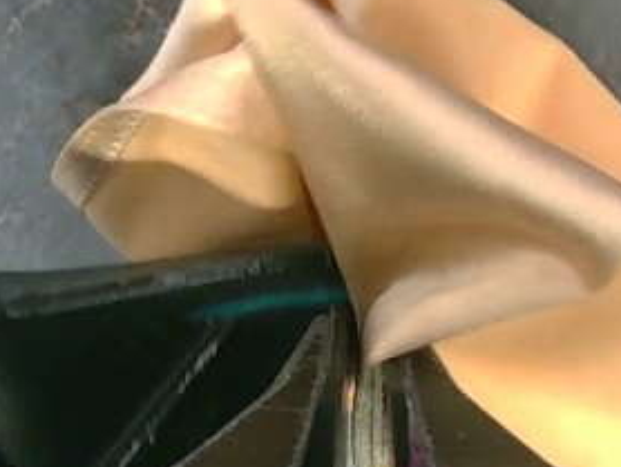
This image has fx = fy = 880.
Straight-line distance, the spot at <597, 320> to the spot at <586, 372> (millimeters)? Roughly is fine. Spell it out. Nine millimetres.
What distance separates the spot at <479, 445> from the camera (millimeters)? Roughly is fine. Spell it out. Ninety-one millimetres.
Estimate the camera's range to the spot at <586, 372>. In millimeters, please. Roughly is fine. Spell it out. One hundred forty-four millimetres.
Distance of the spot at <597, 320> from the lens (millimeters)? Roughly is fine. Spell it out. One hundred forty-one millimetres.
